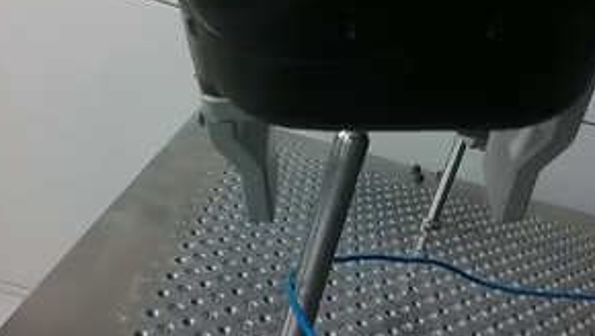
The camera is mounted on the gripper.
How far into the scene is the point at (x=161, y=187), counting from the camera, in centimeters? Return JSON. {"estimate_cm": 49.0}
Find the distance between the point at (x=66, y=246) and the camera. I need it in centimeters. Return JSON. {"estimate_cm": 128.9}
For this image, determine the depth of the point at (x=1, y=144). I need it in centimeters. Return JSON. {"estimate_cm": 121.1}
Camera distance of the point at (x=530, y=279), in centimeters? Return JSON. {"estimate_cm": 50.6}
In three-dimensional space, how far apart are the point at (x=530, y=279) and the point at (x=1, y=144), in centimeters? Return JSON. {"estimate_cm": 103.6}
